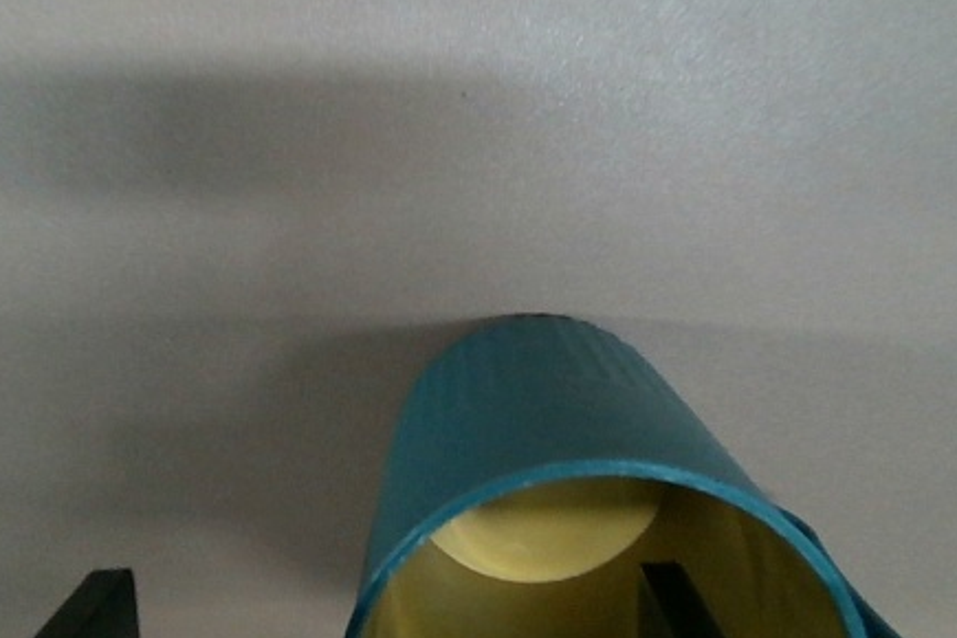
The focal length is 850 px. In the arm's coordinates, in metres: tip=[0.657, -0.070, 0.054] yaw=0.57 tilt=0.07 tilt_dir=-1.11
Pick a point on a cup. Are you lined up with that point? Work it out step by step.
Cup: pixel (555, 423)
Going straight down, the gripper lands at: (391, 577)
Offset right in the image: about 0.030 m
Offset up in the image: about 0.035 m
Image right, in the arm's axes = (cos(yaw), sin(yaw)) = (cos(0.57), sin(0.57)) = (0.842, 0.540)
Image up, in the arm's axes = (-sin(yaw), cos(yaw)) = (-0.540, 0.842)
Move = offset right * image right + offset up * image up = 0.030 * (0.842, 0.540) + 0.035 * (-0.540, 0.842) = (0.006, 0.046) m
Goal = tip + move = (0.657, -0.070) + (0.006, 0.046) = (0.663, -0.024) m
Length of the move = sqrt(0.006^2 + 0.046^2) = 0.046 m
Lined up (within 0.02 m)? 0.046 >= 0.02, so no
